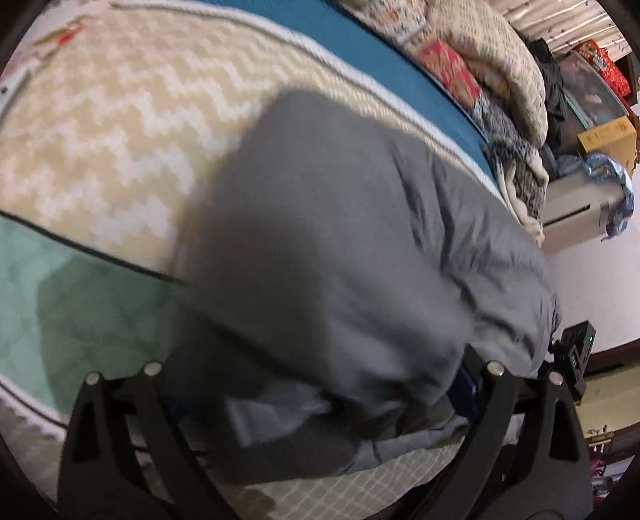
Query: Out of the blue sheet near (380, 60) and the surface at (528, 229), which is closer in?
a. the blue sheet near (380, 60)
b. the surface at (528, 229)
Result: a. the blue sheet near (380, 60)
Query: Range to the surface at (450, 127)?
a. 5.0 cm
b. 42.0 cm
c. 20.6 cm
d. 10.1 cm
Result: b. 42.0 cm
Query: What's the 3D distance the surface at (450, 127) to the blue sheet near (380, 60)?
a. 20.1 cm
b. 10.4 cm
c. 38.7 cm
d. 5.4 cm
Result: a. 20.1 cm
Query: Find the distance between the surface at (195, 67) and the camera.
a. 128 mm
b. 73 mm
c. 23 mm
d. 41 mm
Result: a. 128 mm
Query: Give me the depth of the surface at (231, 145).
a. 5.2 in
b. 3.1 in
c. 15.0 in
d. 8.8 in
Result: a. 5.2 in
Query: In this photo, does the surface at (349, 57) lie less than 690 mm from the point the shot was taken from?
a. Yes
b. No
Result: a. Yes
